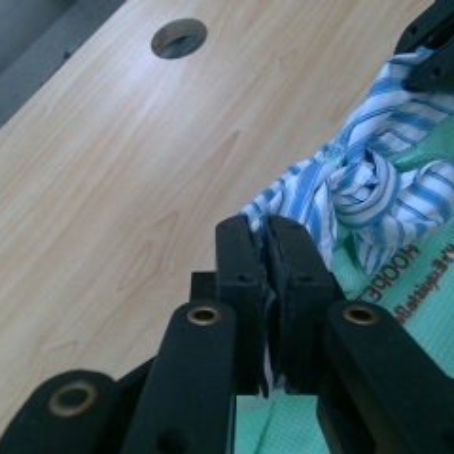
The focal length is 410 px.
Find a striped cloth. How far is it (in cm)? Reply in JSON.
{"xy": [343, 192], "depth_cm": 13.0}
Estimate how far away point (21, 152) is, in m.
0.321
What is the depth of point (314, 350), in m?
0.077
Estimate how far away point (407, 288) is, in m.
0.209
